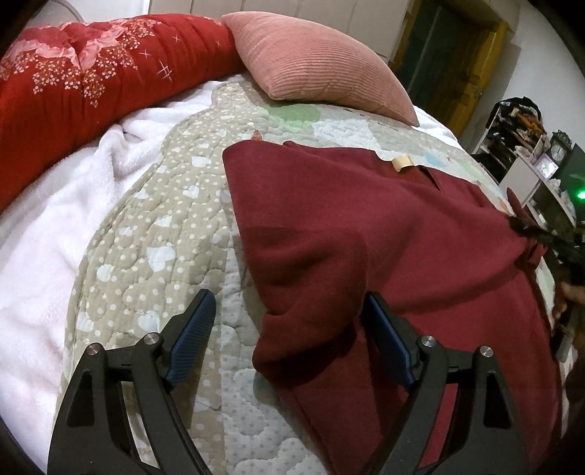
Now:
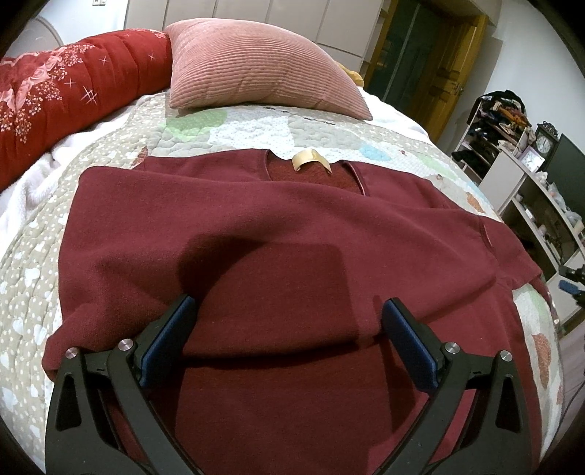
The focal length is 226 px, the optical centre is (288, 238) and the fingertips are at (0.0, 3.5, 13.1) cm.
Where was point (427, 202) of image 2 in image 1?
[478, 203]
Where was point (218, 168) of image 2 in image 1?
[345, 161]
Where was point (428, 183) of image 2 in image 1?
[478, 189]
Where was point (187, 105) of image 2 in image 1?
[285, 97]
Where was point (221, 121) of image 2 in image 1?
[317, 118]
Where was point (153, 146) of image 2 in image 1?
[263, 131]
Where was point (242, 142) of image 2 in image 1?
[341, 140]
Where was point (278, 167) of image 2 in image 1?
[382, 167]
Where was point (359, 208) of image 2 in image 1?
[452, 207]
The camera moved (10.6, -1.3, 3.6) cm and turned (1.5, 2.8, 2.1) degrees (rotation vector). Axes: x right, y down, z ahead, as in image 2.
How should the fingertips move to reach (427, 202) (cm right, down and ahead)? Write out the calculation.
Same point in image 1: (478, 203)
Lens distortion: too large to triangulate
Estimated depth ≈ 22.1 cm
Right of the camera ≈ 15.8 cm
Down from the camera ≈ -4.1 cm
Offset = (right, down, depth) - fingertips = (15.8, -4.1, 22.1) - (0.0, 3.5, 13.1) = (15.8, -7.6, 9.0) cm
Between the fingers? no
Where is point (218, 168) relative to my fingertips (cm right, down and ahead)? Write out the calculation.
Same point in image 1: (345, 161)
Lens distortion: too large to triangulate
Estimated depth ≈ 18.2 cm
Right of the camera ≈ -6.1 cm
Down from the camera ≈ -6.1 cm
Offset = (right, down, depth) - fingertips = (-6.1, -6.1, 18.2) - (0.0, 3.5, 13.1) = (-6.1, -9.6, 5.1) cm
Between the fingers? no
